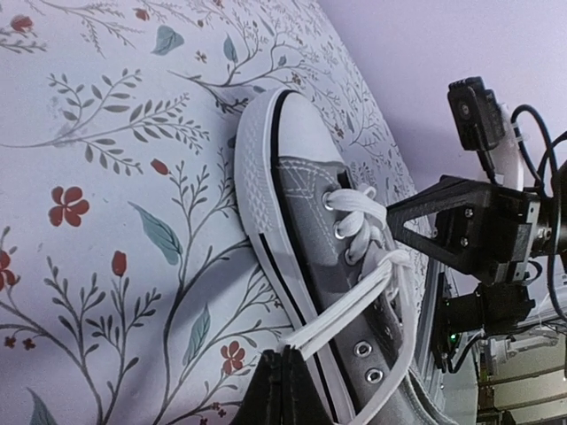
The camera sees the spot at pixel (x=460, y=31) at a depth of 43.3 centimeters.
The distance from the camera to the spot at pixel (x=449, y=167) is 54.2 centimeters.
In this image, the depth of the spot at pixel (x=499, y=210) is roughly 17.6 centimeters.
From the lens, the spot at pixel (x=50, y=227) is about 8.5 centimeters away.
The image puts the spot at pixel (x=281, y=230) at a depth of 14.6 centimeters.
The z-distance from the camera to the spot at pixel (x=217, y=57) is 19.0 centimeters.
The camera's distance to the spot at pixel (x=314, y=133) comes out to 16.4 centimeters.
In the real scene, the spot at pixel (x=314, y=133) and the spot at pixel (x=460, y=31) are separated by 51.0 centimeters, point to point.
